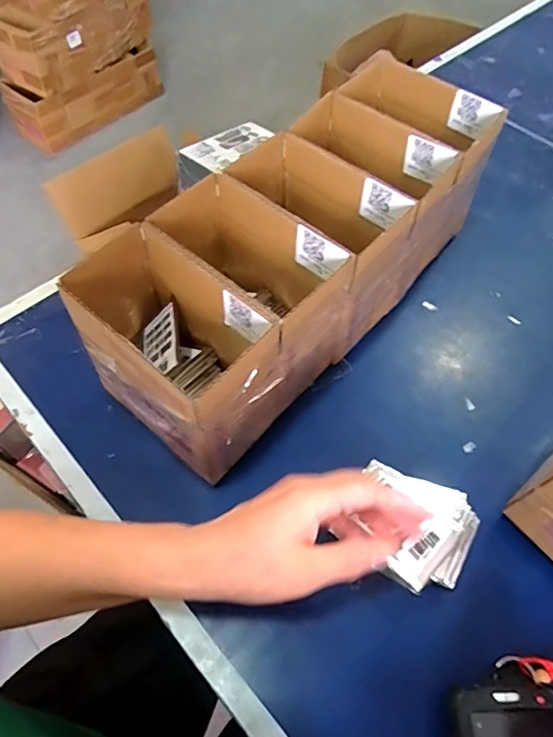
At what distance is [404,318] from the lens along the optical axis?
538mm

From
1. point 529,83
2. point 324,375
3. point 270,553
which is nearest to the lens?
point 270,553

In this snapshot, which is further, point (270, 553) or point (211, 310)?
point (211, 310)

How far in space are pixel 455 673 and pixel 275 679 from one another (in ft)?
0.424

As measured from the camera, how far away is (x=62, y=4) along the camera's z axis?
5.598ft

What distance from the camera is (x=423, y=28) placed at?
146.6 centimetres

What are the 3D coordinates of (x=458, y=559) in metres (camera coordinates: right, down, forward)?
(0.139, 0.145, 0.382)

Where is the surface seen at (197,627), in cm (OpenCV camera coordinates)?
(-6.0, 19.6, 38.0)

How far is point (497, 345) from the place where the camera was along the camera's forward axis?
532 mm

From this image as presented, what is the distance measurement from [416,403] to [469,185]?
0.771 feet

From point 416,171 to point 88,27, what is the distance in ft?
6.227

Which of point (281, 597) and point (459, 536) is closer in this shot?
point (281, 597)

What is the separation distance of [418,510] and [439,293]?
1.033 ft

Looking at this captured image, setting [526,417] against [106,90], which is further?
[106,90]

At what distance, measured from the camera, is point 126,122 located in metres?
2.194

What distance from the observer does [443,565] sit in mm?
377

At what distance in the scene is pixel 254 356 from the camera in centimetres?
33.4

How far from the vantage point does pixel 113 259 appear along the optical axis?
1.243ft

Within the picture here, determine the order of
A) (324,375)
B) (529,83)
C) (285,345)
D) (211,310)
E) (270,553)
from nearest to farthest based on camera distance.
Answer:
(270,553)
(285,345)
(211,310)
(324,375)
(529,83)

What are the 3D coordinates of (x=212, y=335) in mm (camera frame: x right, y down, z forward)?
(-59, -30, 458)

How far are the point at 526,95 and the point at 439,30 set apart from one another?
891 mm

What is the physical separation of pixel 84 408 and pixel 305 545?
0.286 meters

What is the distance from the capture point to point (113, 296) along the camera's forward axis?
409mm
